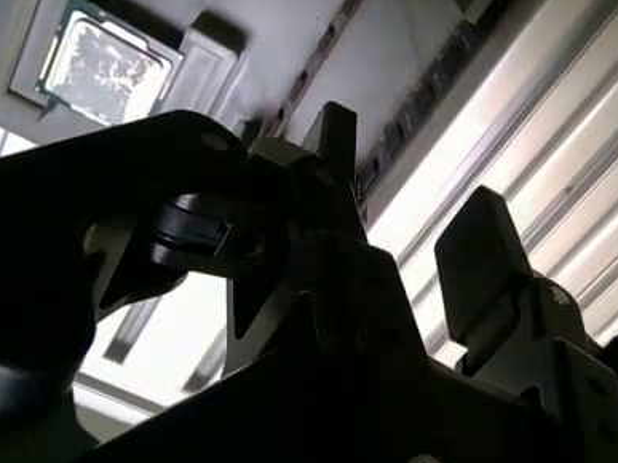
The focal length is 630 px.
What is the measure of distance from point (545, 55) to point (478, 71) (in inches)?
0.91

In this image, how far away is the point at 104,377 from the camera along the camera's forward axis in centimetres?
31.3

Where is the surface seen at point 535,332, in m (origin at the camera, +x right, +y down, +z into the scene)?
(0.039, 0.017, 0.105)

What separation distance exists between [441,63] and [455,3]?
19 millimetres

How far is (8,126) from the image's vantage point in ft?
0.769

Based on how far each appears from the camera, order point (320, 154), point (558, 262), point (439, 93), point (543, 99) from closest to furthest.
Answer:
point (320, 154)
point (439, 93)
point (543, 99)
point (558, 262)

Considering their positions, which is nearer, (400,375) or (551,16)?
(400,375)

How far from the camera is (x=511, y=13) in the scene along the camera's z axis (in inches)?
6.80

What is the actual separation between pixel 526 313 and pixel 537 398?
0.81 inches

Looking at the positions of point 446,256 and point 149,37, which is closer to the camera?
point 446,256

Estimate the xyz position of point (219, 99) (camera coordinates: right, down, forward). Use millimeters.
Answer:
(-30, -45, 218)

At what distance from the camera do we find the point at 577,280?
10.02 inches

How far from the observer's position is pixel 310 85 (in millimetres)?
214

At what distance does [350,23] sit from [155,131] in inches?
4.51

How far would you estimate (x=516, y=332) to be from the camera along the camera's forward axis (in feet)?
0.360

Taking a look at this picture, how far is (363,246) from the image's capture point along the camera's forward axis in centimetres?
9.9

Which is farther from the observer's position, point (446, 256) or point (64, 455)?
point (446, 256)

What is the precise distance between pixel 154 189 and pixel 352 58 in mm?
128

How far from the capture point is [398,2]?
0.196 meters

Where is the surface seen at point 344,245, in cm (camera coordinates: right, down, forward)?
(0.6, 0.2, 9.7)

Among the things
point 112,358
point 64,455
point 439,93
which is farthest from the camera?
point 112,358

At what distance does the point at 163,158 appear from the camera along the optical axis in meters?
0.102

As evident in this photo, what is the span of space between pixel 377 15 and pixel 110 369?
0.208 m
